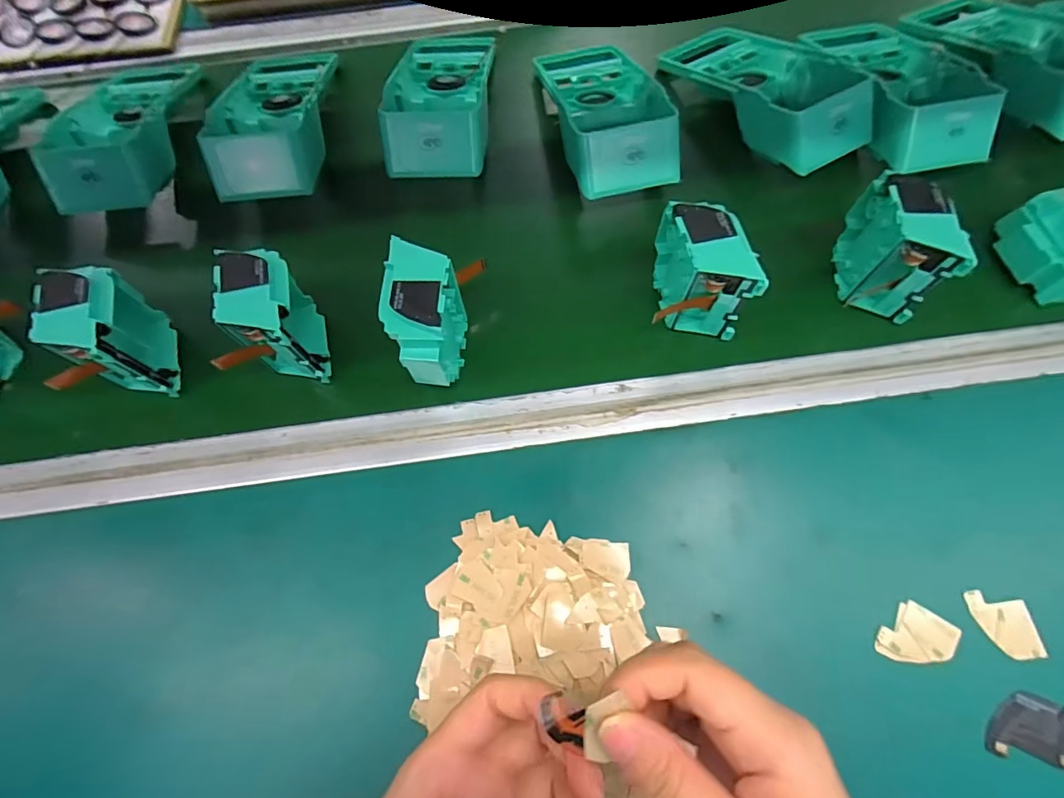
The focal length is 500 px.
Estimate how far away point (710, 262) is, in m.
0.321
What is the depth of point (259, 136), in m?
0.414
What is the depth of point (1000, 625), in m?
0.286
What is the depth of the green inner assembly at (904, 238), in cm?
34.3
